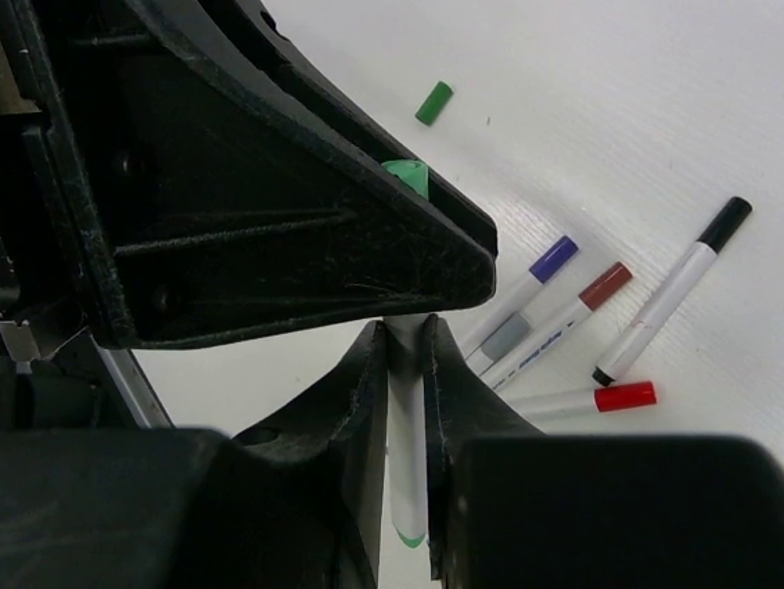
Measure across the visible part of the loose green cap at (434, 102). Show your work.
Actual size ≈ 3.1 cm
Endpoints: (421, 122), (447, 85)
Apparent size = √((447 − 421)² + (122 − 85)²) = 45 px
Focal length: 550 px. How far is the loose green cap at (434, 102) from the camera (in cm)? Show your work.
Distance = focal length × actual size ÷ apparent size = 550 × 3.1 ÷ 45 = 37.9 cm
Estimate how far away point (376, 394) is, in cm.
9.2
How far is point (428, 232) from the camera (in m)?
0.117
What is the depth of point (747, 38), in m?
0.304
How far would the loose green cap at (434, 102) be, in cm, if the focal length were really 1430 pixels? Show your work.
Distance = focal length × actual size ÷ apparent size = 1430 × 3.1 ÷ 45 = 98.5 cm
